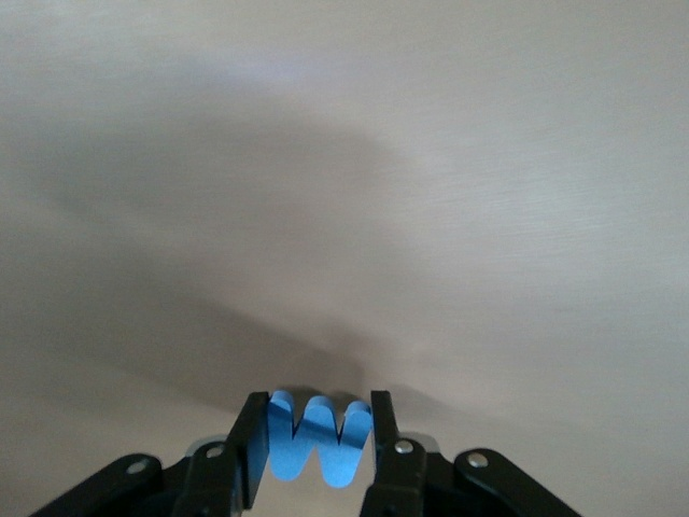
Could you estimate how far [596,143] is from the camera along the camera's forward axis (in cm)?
15.1

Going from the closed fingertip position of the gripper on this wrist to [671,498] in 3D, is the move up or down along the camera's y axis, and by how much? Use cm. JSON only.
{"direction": "down", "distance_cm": 4.5}

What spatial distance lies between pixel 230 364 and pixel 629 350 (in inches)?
6.38

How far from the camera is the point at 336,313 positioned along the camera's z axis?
164 millimetres

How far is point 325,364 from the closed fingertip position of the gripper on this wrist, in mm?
18

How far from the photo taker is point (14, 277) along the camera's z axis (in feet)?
0.527

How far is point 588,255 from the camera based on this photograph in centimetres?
16.0

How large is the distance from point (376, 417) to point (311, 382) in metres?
0.042

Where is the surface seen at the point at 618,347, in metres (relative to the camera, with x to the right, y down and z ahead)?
(0.110, 0.035, 0.168)

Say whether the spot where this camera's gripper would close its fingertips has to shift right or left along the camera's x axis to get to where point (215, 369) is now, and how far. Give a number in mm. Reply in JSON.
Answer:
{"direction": "left", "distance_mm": 42}

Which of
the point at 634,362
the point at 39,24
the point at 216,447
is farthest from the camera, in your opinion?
the point at 634,362

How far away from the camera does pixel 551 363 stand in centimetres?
16.9

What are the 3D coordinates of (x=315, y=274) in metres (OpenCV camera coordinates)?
(-0.012, 0.005, 0.161)

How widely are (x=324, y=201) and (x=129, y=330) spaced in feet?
0.306

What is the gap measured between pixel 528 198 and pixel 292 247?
0.296 ft

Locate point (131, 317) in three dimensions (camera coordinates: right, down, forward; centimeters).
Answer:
(-8.5, 2.3, 16.4)

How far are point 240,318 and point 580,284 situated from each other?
13.4 cm

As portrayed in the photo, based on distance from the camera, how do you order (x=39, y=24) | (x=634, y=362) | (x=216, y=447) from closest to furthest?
(x=216, y=447), (x=39, y=24), (x=634, y=362)

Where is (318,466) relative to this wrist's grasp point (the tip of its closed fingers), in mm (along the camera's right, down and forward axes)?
(-2, 29, 15)

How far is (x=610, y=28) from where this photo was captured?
0.143 metres

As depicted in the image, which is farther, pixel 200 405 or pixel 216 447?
pixel 200 405

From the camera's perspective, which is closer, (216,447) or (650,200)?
(216,447)

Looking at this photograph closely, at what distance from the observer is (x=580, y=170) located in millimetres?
153

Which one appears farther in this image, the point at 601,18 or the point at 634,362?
the point at 634,362

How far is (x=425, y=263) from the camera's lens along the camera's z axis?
0.525 ft

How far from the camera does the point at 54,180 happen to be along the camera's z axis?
0.153 meters

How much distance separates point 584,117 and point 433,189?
0.059m
